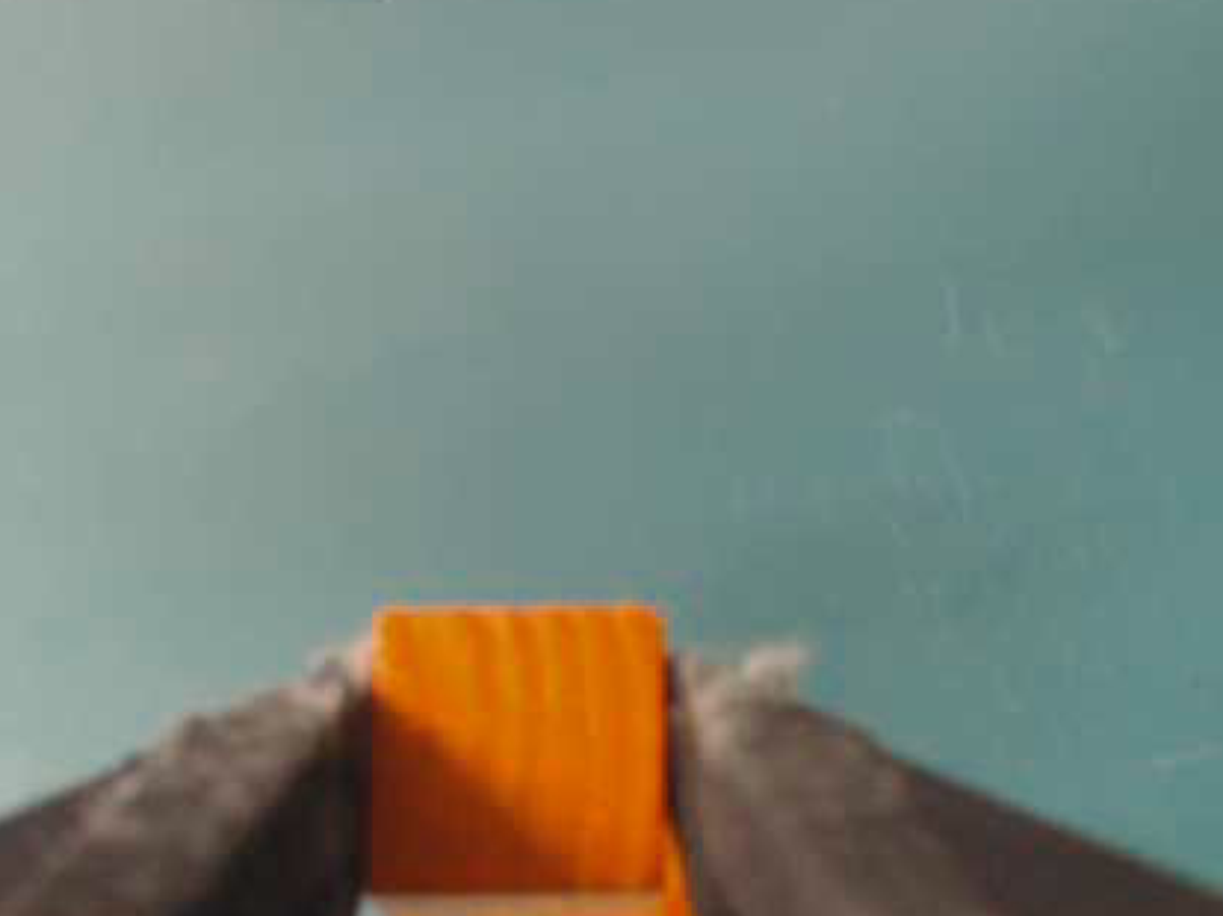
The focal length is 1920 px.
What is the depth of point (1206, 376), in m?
0.30
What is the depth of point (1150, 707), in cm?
28.5
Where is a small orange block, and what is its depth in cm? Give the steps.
Location: (518, 719)
Edges: (373, 774), (666, 774)
Size in pixels = 666 - 373 = 293 px
Physical size ≈ 2.1 cm
Depth = focal length * physical size / size in pixels = 1920 * 2.1 / 293 = 13.8 cm
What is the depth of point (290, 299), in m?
0.31
